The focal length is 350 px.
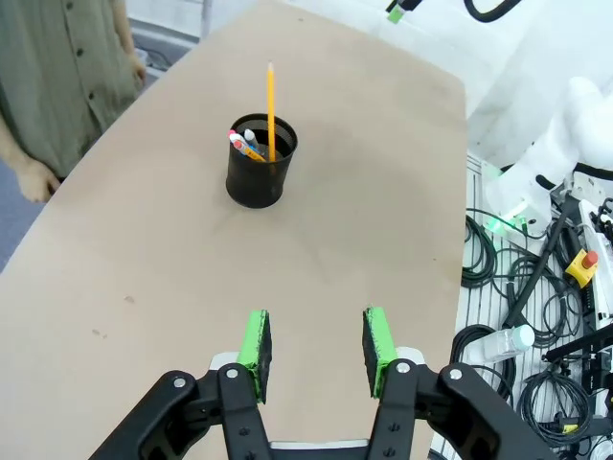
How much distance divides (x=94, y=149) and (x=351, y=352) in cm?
46.1

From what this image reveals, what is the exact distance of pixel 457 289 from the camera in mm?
481

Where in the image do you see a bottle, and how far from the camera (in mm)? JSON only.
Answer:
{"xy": [503, 340], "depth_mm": 500}

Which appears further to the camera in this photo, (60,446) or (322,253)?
(322,253)

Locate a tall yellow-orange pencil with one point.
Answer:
(270, 95)

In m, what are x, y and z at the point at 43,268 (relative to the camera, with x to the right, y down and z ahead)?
(-0.330, 0.044, 0.349)

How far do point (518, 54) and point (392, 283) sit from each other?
5.198 ft

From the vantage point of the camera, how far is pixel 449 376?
0.310 ft

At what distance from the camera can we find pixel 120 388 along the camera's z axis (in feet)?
1.04

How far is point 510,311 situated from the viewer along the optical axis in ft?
2.07

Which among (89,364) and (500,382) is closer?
(89,364)

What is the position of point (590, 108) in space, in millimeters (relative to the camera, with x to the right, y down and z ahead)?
(556, -243, 479)

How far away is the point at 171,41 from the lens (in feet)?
6.23

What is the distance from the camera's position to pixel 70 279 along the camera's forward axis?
0.36 meters

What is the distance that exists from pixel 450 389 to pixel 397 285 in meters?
0.38

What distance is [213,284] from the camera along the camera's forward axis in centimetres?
40.1

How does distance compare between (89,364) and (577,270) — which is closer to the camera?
(89,364)

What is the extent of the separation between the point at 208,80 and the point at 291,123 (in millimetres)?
177

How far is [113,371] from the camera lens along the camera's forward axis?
32.3 cm
